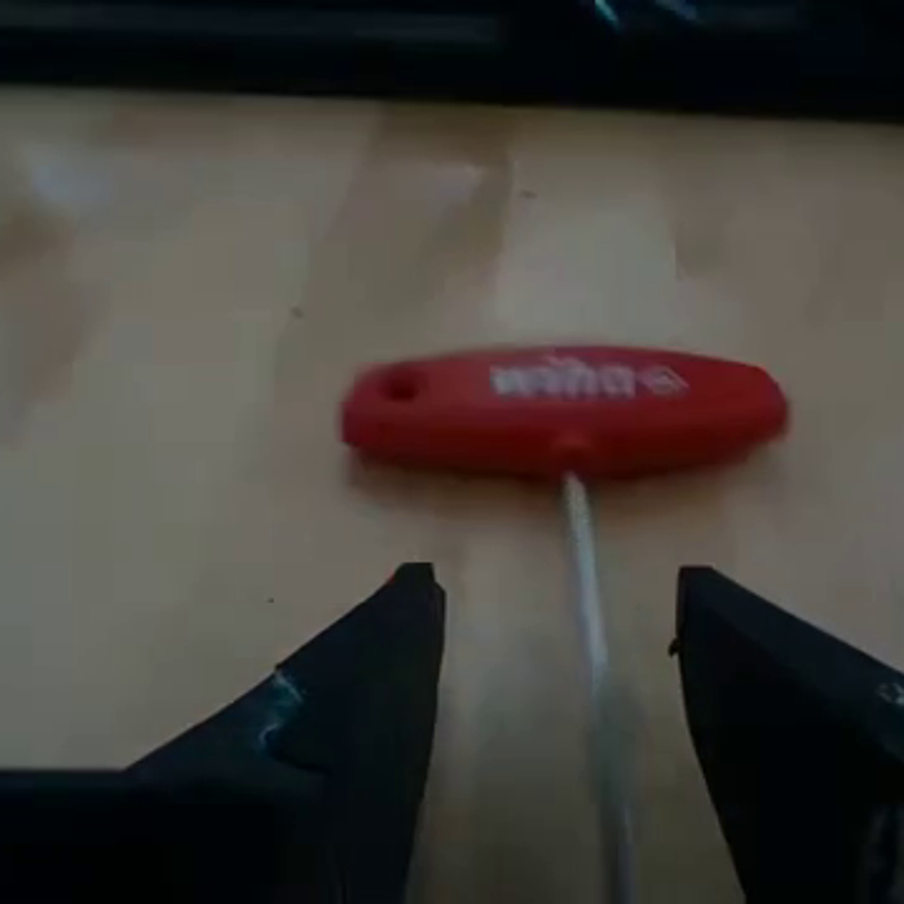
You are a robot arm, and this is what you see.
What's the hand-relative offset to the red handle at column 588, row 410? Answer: For the tool tip to get to the red handle at column 588, row 410, move it 1 cm to the right, 1 cm up and 4 cm forward.
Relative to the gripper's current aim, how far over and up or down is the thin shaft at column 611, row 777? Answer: Pointing the fingers straight at the thin shaft at column 611, row 777 calls for a shift of 1 cm to the right and 2 cm down.
